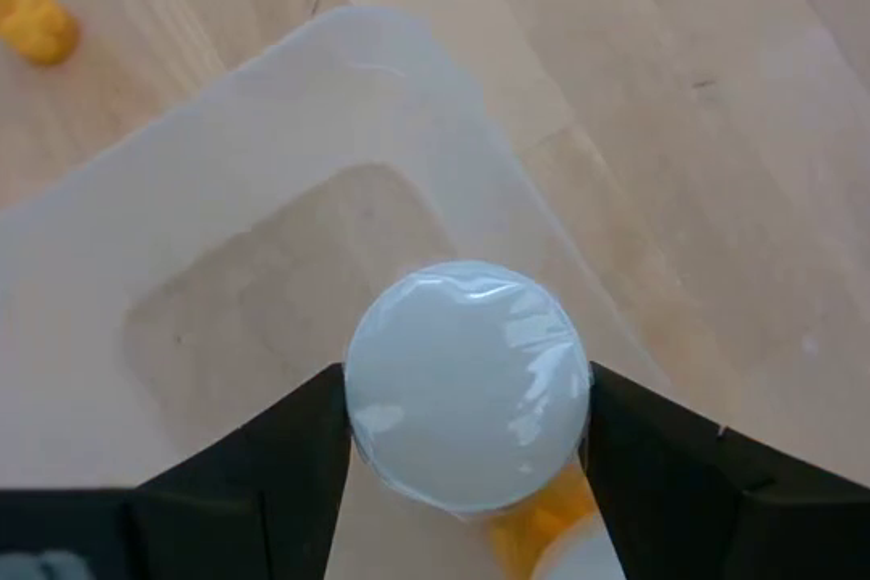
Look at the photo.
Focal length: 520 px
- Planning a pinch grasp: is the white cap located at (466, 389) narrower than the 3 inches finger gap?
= yes
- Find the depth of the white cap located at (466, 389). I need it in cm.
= 8.8
